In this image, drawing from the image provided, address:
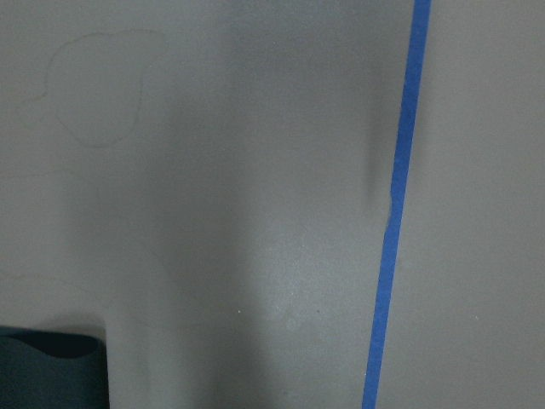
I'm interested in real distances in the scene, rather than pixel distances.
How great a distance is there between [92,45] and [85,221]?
0.368 ft

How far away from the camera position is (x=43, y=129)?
250 mm

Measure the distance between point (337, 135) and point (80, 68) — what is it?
0.165 m

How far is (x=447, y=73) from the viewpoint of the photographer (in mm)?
240

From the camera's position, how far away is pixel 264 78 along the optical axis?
0.794 ft

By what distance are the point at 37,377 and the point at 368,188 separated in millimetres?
257

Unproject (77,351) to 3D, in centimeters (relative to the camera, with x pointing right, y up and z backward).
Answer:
(-13.7, -10.4, -27.5)

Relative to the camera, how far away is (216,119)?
0.811 ft

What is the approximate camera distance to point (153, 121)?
9.77 inches

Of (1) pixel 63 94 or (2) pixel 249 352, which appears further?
(2) pixel 249 352

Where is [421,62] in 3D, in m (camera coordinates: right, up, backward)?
(0.090, 0.085, -0.239)

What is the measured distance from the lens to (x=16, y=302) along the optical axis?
0.274m

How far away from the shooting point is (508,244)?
10.25 inches

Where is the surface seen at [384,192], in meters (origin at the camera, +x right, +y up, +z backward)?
(0.072, 0.007, -0.255)

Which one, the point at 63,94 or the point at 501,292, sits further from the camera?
the point at 501,292

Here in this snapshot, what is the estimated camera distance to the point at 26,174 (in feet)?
0.841

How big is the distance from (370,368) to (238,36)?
24.0 cm

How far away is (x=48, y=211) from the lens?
261 millimetres

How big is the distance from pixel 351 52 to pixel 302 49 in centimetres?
2.9

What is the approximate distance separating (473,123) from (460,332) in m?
0.142
